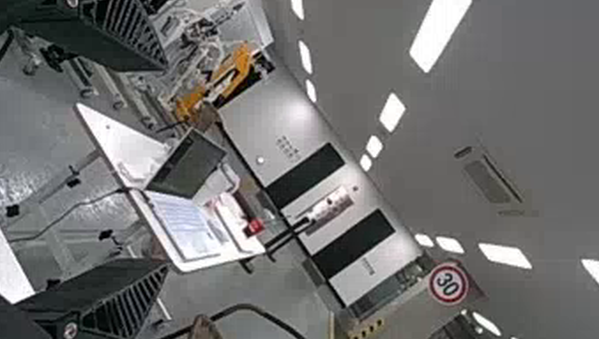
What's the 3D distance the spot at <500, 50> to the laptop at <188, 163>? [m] Roughly 2.38 meters in a straight line.
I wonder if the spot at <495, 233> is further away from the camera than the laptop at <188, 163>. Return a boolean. true
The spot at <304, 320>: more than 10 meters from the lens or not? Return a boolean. false
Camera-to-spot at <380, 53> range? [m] I'd say 4.40 meters.
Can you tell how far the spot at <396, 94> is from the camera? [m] I'd estimate 4.79 meters.
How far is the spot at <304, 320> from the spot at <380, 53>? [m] The distance is about 3.93 meters.
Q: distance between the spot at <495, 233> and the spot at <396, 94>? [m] ~2.14 meters
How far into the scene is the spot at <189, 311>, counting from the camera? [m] Maybe 2.71 meters.
